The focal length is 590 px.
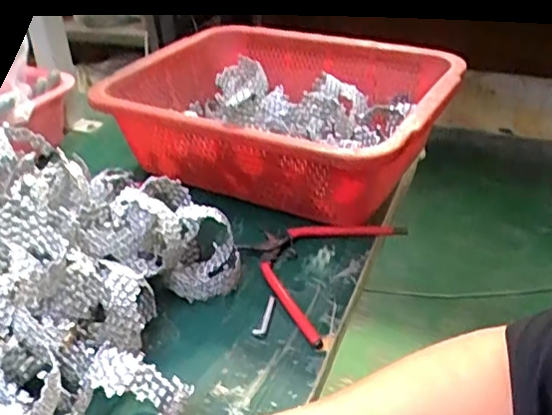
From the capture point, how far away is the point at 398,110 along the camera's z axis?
601mm

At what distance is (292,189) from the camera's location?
521mm

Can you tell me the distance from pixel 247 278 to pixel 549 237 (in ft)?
4.63

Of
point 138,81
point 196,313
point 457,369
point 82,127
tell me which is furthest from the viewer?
point 82,127

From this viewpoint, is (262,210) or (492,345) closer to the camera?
(492,345)

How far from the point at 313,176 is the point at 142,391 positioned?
0.705ft

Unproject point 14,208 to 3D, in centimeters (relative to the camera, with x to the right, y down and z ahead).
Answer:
(-19.1, 0.1, 43.0)

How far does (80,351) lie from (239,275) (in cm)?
14.3

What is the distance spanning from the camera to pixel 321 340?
1.393 ft

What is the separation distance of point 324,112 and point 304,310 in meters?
0.18

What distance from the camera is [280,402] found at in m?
0.39

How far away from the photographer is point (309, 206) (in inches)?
20.95

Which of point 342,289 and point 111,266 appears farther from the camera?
point 342,289

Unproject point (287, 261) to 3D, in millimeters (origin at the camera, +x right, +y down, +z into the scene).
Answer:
(10, 46, 502)

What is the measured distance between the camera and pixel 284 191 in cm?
52.7

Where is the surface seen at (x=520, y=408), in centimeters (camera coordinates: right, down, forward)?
(12.8, 10.5, 30.8)

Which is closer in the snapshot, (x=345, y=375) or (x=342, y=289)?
(x=342, y=289)

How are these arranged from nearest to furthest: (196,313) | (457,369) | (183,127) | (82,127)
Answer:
(457,369) → (196,313) → (183,127) → (82,127)

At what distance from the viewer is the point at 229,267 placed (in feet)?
1.52

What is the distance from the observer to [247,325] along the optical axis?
0.45 metres

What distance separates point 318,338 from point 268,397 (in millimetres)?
57

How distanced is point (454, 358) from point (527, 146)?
156.1cm

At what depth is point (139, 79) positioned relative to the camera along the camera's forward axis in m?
0.62
